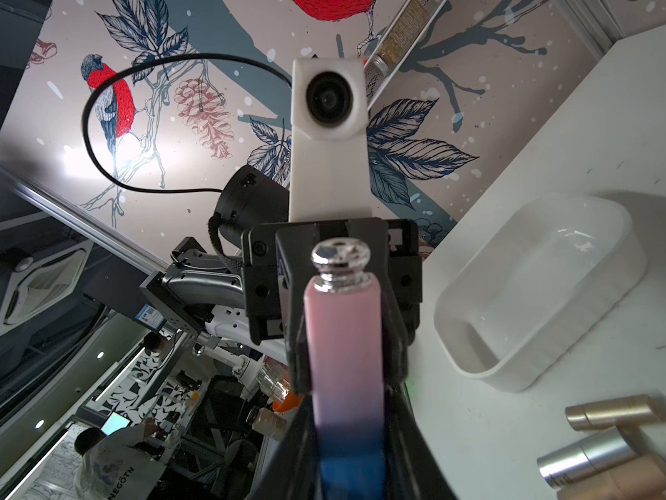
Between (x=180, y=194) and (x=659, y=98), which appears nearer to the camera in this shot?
(x=659, y=98)

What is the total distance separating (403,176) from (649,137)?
1.362ft

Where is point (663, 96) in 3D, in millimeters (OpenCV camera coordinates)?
(466, -201, 365)

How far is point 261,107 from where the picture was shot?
0.64 m

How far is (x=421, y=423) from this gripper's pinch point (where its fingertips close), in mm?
396

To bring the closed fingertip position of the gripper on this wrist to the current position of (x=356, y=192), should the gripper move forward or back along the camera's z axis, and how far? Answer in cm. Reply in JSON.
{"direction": "forward", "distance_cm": 6.6}

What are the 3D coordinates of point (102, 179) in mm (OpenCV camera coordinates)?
(-549, -158, 702)

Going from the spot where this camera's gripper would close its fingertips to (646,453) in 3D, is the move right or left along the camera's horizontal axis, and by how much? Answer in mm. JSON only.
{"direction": "right", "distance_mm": 247}

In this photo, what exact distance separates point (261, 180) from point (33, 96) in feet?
2.52

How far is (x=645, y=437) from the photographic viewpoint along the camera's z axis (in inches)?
8.55

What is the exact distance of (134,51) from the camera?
612 mm

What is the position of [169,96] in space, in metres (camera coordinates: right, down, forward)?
(-0.359, -0.317, 0.638)

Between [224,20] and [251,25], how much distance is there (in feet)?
0.17

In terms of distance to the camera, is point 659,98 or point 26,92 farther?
point 26,92

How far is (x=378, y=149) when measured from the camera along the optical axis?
66.2cm

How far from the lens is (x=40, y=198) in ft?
2.28

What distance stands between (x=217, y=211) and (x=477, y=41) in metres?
0.66

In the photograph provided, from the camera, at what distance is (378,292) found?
7.3 cm

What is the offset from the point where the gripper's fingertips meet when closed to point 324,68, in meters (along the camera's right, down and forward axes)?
(-0.010, -0.126, 0.030)

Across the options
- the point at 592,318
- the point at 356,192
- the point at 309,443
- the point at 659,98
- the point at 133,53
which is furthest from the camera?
the point at 133,53

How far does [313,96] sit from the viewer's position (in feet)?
0.43

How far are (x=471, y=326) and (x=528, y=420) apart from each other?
0.14 meters

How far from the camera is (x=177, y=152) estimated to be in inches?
26.70

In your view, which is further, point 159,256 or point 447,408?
point 159,256

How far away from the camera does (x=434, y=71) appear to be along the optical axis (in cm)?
60.4

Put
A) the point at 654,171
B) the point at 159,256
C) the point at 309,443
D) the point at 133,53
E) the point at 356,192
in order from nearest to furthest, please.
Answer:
the point at 309,443, the point at 356,192, the point at 654,171, the point at 133,53, the point at 159,256

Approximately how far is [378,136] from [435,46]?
20.7 centimetres
